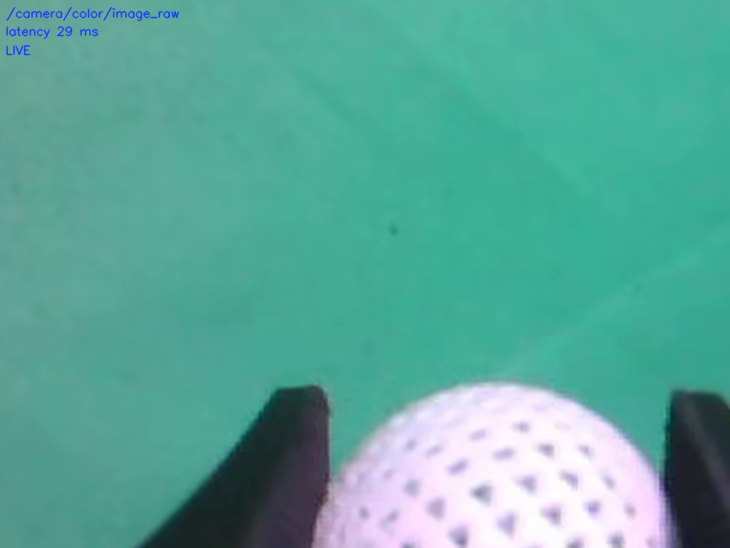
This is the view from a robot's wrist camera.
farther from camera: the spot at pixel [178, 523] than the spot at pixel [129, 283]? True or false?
False.
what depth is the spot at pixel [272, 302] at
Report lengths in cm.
15.7 cm.
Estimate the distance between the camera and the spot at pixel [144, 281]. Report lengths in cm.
15.6 cm.
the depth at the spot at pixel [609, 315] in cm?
15.7 cm.
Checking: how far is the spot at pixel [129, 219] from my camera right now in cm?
15.5 cm.
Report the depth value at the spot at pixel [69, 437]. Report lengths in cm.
16.0 cm.
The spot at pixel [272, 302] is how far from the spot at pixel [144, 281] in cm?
1.8 cm.
